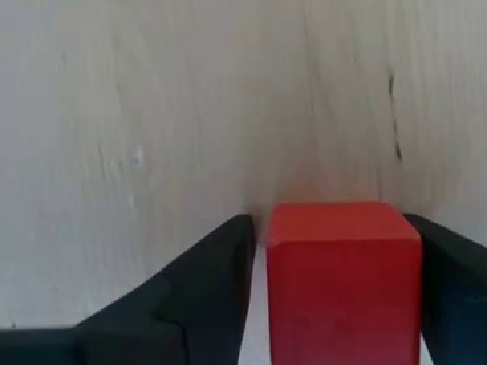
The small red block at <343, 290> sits 3.2 centimetres from the gripper's fingertips.
